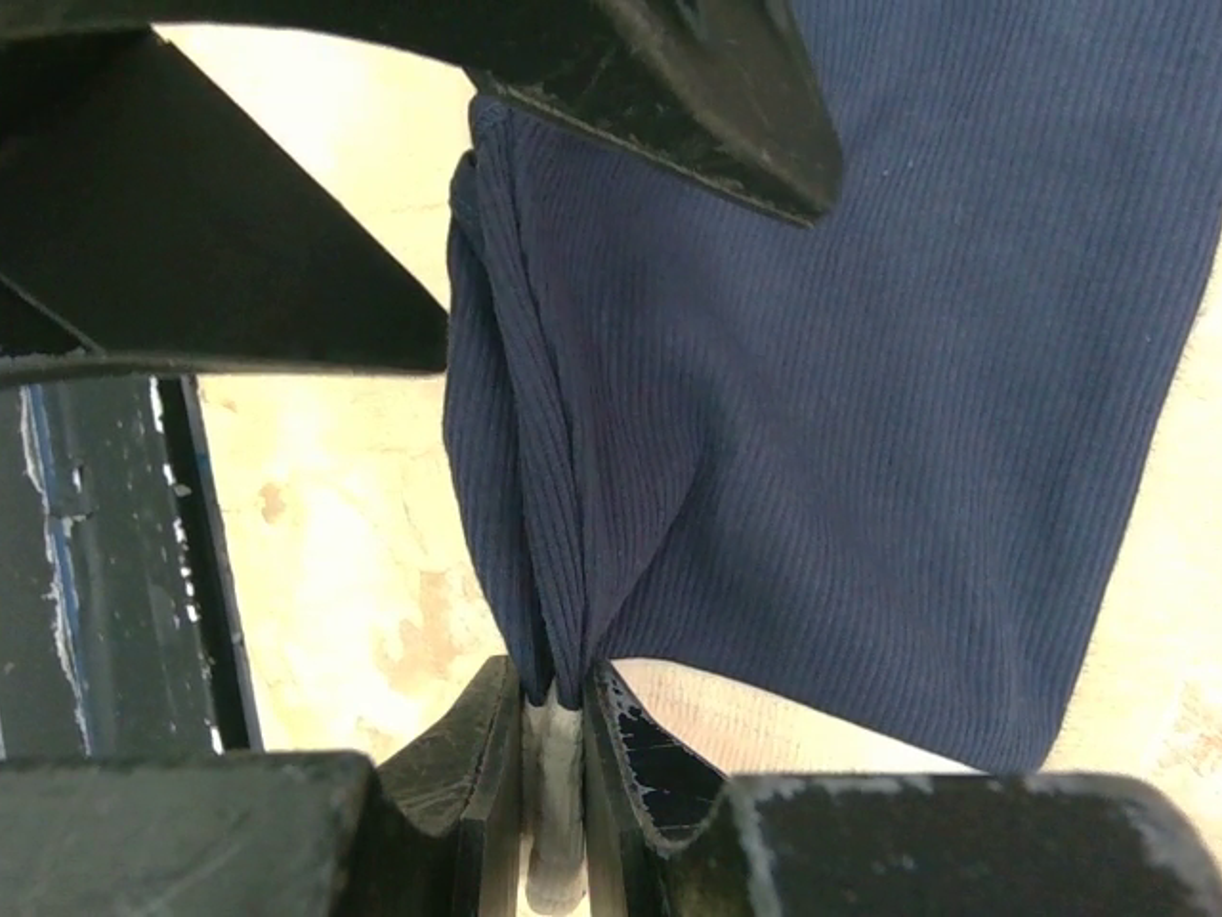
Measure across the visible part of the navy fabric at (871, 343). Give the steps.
Actual span ≈ 13.4 cm
Edges: (452, 279), (1165, 389)
Apparent span = √((1165 − 452)² + (389 − 279)²) = 721 px
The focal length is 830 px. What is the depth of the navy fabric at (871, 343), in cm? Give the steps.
Distance = focal length × actual span / apparent span = 830 × 13.4 / 721 = 15.4 cm
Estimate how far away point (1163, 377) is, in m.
0.151
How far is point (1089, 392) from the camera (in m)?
0.156
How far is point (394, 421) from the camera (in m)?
0.237
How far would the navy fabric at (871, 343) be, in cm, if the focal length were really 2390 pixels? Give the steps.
Distance = focal length × actual span / apparent span = 2390 × 13.4 / 721 = 44.4 cm
